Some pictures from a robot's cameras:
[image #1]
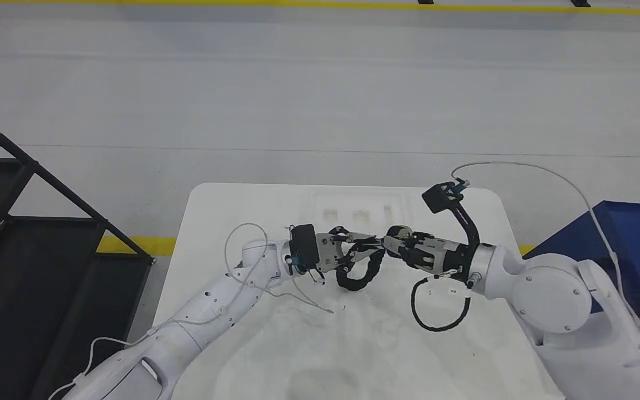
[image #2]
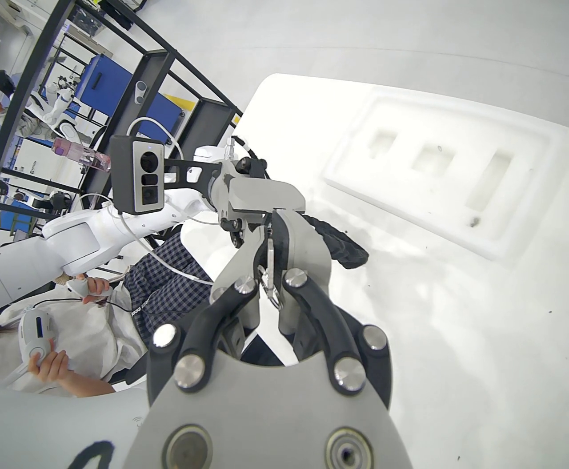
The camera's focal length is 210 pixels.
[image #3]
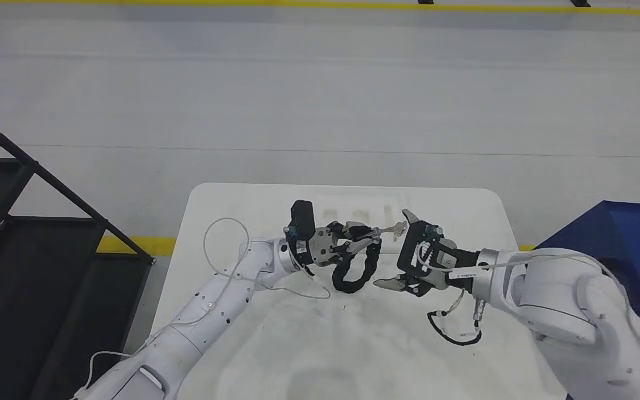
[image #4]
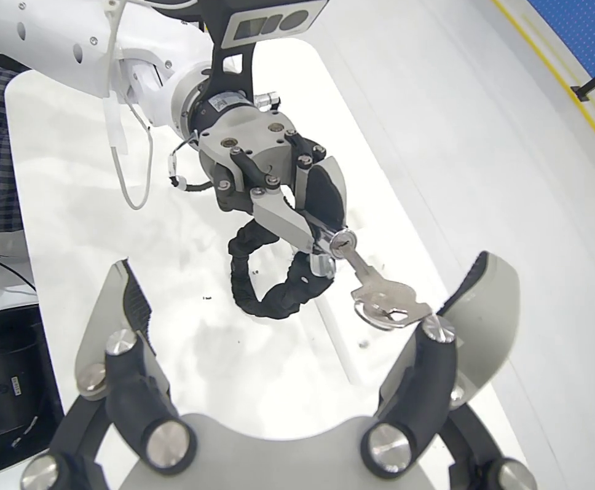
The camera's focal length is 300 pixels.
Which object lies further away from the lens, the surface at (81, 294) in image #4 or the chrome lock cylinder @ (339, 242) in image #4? The surface at (81, 294) in image #4
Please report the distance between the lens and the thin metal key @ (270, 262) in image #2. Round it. 11cm
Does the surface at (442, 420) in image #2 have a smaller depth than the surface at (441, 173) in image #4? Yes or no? Yes
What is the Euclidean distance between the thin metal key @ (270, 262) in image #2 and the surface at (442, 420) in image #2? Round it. 40cm
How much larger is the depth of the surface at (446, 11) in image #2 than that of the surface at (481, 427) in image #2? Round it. 75cm
